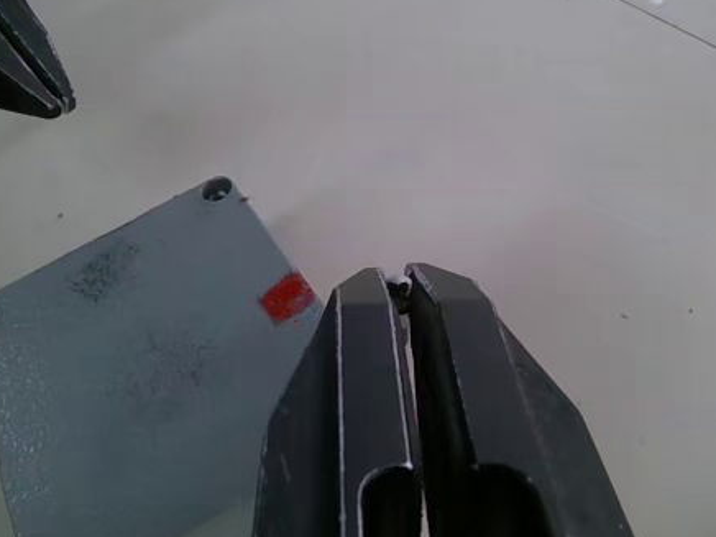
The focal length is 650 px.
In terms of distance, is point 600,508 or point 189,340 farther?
point 189,340

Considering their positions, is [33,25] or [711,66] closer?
[33,25]

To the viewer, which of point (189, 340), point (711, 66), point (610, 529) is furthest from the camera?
point (711, 66)

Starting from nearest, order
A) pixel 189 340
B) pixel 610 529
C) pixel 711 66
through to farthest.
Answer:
pixel 610 529 → pixel 189 340 → pixel 711 66

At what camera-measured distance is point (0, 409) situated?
12.9 cm

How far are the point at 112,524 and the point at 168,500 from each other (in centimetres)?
1.1

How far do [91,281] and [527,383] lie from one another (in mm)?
111

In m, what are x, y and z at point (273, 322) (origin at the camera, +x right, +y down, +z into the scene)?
(-0.018, 0.011, 0.133)

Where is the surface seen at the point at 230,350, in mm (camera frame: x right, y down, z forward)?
(-26, 17, 131)

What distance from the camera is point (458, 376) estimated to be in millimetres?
68

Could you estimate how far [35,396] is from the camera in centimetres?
13.0

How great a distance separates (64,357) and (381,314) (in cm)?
8.8

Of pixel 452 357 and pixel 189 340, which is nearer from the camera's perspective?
pixel 452 357

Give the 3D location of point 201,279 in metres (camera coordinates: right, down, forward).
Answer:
(-0.035, 0.003, 0.143)

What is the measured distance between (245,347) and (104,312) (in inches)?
1.38

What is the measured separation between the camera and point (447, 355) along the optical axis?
0.234 ft

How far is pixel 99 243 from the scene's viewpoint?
0.152 meters

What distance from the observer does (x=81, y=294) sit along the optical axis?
0.473 feet

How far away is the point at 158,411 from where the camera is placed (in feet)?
0.409

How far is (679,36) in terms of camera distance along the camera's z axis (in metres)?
0.252

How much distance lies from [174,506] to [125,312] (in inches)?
1.81

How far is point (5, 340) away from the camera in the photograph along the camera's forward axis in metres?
0.139
